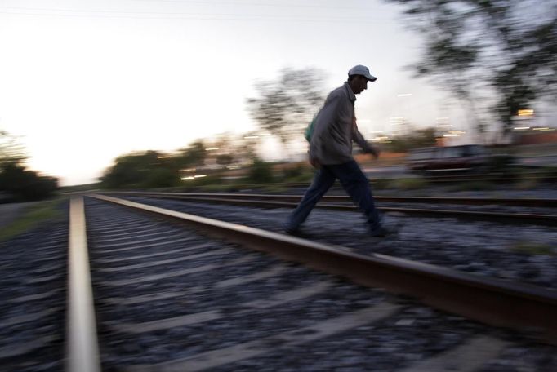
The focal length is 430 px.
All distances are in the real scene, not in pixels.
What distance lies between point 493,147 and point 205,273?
13931 mm

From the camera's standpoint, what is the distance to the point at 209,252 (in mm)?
4836

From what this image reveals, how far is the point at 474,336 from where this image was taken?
2.05m

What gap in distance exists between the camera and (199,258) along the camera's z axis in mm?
4574

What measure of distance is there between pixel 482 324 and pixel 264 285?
1.62m

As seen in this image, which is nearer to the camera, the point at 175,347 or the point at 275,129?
the point at 175,347

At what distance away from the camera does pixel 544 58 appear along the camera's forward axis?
12742mm

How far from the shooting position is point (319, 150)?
15.0 ft

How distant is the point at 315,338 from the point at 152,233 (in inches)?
210

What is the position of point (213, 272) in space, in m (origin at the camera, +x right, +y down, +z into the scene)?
(-0.59, 0.78, 3.88)

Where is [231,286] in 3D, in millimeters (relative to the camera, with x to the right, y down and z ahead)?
(-367, 789, 3342)

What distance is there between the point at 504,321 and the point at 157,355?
1.73m

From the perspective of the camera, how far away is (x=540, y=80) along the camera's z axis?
1315 cm

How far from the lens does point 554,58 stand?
1261 centimetres

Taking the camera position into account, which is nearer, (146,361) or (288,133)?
(146,361)

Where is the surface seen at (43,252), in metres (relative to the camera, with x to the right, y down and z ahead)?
(-3.43, 0.97, 6.23)

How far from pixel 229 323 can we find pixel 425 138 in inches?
2266

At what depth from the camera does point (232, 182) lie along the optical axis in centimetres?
3606

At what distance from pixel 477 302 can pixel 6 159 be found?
41.6 metres

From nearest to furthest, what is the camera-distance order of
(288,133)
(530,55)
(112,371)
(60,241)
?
(112,371) < (60,241) < (530,55) < (288,133)

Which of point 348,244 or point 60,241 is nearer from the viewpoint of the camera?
point 348,244

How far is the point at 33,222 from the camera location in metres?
13.8

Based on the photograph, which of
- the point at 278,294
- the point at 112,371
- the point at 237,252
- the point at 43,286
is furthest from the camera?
the point at 237,252
